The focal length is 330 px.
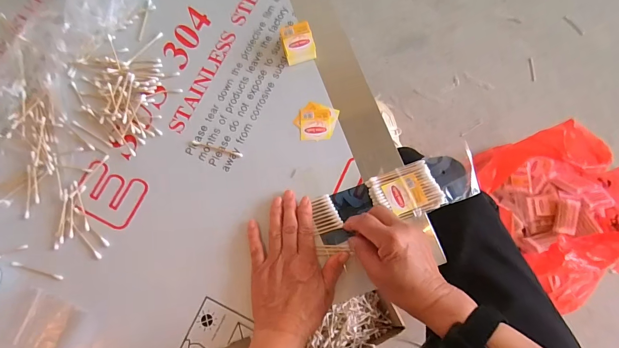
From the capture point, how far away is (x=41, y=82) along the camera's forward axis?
0.471 m

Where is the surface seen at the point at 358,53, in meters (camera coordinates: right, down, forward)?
(0.141, -0.349, 0.962)

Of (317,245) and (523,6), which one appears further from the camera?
(523,6)

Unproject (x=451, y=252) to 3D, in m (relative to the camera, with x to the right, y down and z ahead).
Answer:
(0.169, 0.094, 0.399)

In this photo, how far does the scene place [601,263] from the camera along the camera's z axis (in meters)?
0.594

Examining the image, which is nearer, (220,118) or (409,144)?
(220,118)

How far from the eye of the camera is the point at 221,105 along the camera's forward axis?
46.2 centimetres

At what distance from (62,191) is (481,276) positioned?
53.2 centimetres

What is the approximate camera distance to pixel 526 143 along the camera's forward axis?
54.7 centimetres

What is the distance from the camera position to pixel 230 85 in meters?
0.468

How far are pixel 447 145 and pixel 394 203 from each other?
55.9 centimetres

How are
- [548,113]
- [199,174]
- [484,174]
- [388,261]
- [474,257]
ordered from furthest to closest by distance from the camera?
[548,113], [484,174], [199,174], [474,257], [388,261]

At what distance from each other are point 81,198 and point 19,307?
0.473 ft

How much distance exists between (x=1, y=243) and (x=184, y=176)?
0.782 ft

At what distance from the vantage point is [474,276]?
38.0cm

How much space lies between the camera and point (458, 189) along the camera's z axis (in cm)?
40.5

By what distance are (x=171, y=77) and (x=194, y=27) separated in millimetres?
87

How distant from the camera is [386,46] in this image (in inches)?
37.95

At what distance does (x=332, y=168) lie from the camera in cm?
43.4

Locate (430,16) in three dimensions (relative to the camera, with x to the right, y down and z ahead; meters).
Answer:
(0.352, -0.459, 0.974)

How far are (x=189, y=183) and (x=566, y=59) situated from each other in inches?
41.39

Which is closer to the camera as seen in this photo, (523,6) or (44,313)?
(44,313)

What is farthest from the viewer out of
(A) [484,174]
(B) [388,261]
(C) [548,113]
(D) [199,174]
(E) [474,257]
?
(C) [548,113]
